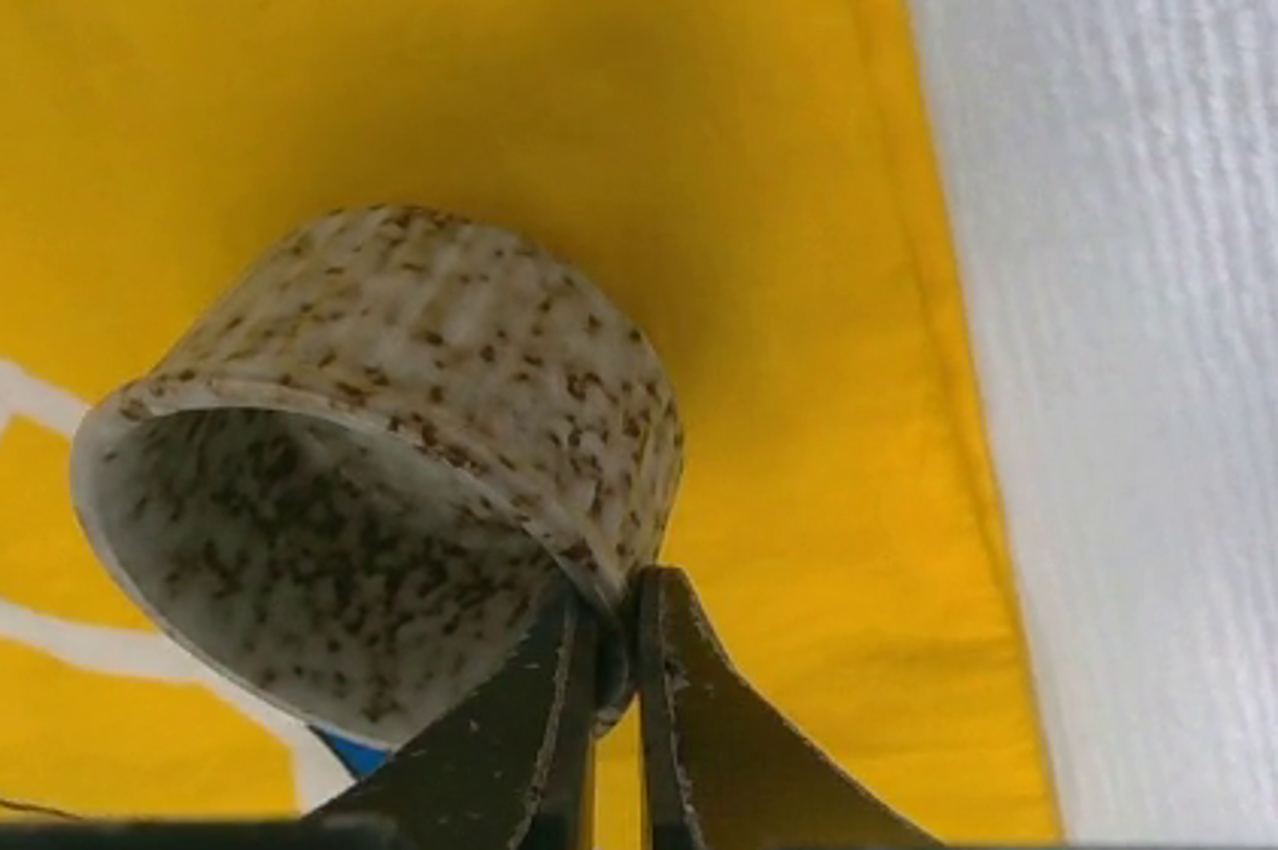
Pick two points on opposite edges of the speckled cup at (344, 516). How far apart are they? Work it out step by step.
Actual size ≈ 7.3 cm
Edge pixels: (193, 652), (596, 292)
Apparent size = √((596 − 193)² + (652 − 292)²) = 540 px
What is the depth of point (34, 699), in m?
0.229
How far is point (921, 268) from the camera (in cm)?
15.4
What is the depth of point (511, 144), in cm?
15.2
